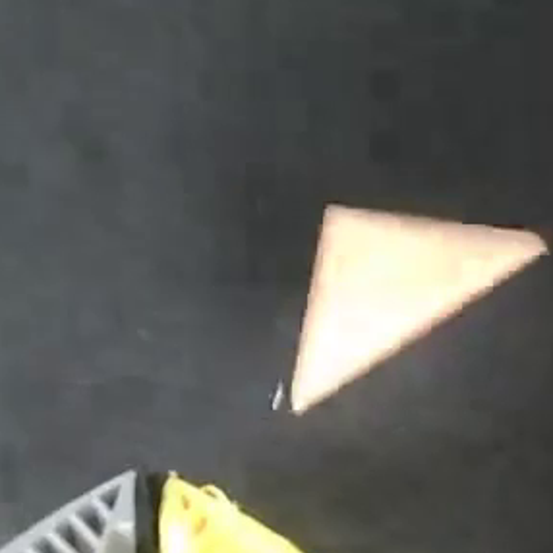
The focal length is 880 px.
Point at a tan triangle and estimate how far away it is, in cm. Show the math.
Pixel: (399, 292)
Endpoints: (331, 205), (417, 336)
Apparent size = sqrt((417 - 331)**2 + (336 - 205)**2) = 157 px
Actual size ~ 2.7 cm
Distance = focal length * actual size / apparent size = 880 * 2.7 / 157 = 15.1 cm
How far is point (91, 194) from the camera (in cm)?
13.7
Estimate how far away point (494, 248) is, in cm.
14.1
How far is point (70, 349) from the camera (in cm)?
14.7
